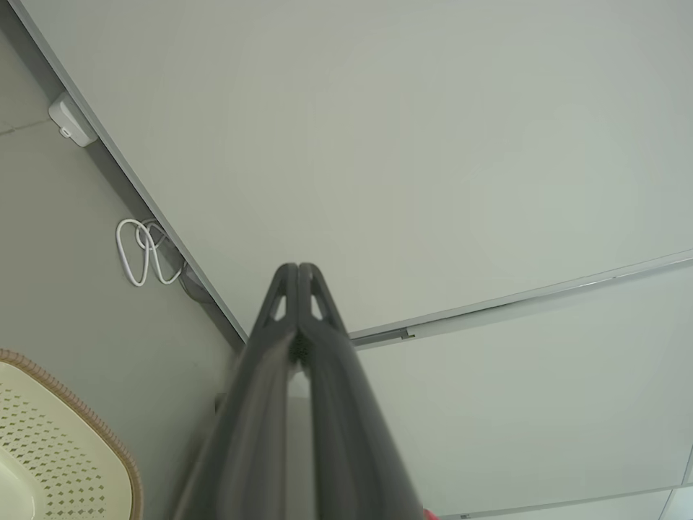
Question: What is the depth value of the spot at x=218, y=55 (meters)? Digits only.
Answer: 0.563

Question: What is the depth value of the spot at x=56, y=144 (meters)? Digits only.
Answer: 0.590

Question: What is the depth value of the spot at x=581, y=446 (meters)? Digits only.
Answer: 1.256

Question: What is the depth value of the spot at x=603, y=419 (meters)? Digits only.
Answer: 1.168

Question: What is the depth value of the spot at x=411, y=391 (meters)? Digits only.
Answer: 1.088

